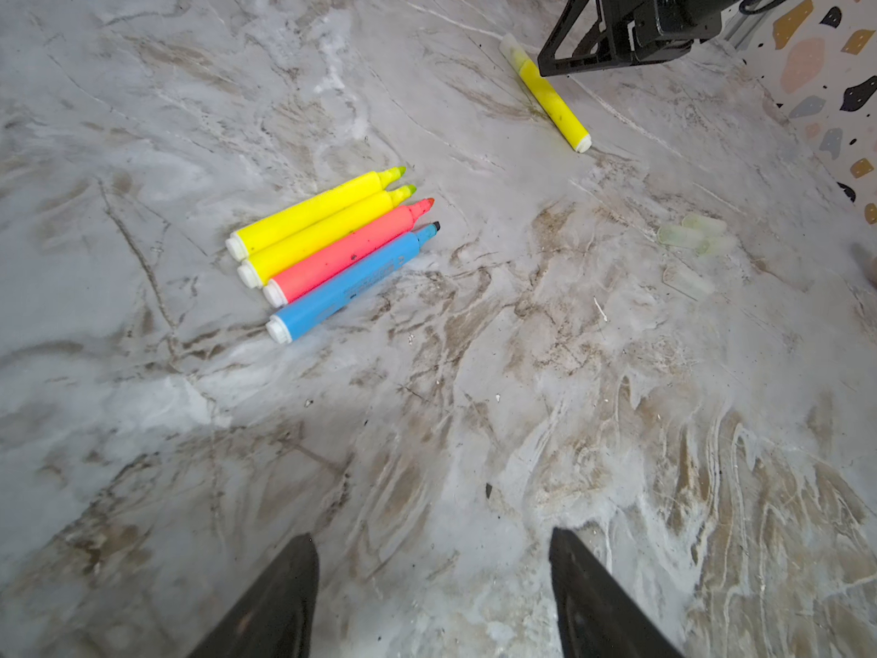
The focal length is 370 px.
**Question:** Would the blue pen at (295,318) survive a crop that discards the right half of the image?
Options: yes | no
**Answer:** yes

**Question:** A person stands in front of the camera, facing it. Which of their hands, right or left, is nearer to the yellow pen at (280,225)?
Options: left | right
**Answer:** right

